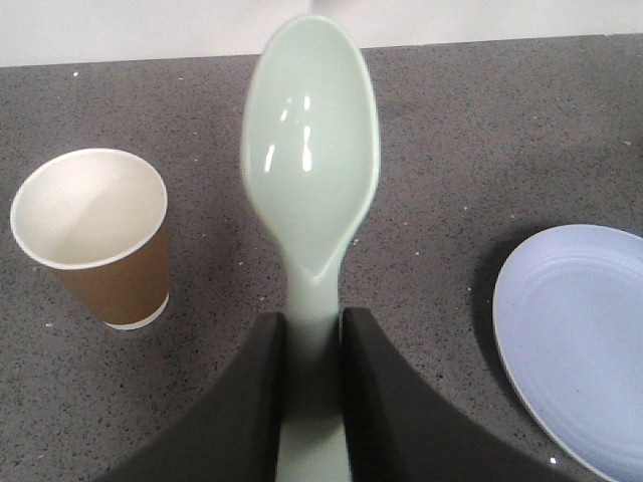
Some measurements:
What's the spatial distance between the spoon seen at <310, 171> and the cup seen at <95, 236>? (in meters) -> About 0.276 meters apart.
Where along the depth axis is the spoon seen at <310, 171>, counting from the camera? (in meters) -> It's roughly 0.121 meters from the lens.
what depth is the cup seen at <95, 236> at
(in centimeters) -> Somewhere near 35.0 centimeters.
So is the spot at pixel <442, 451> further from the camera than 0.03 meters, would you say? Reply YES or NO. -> YES
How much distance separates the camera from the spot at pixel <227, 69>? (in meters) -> Somewhere near 0.570 meters.
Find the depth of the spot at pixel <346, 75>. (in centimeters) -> Depth: 11.9 centimeters.
